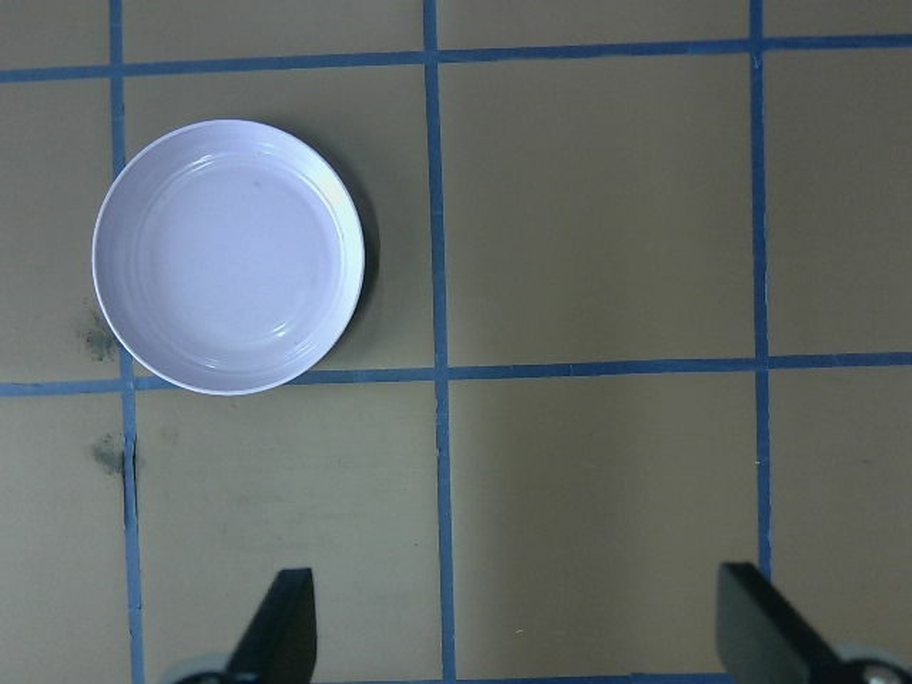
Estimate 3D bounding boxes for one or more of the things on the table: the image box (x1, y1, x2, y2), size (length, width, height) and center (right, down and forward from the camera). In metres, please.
- white plate: [93, 120, 363, 395]; [0.192, 0.191, 0.023]; [-0.165, -0.061, 0.490] m

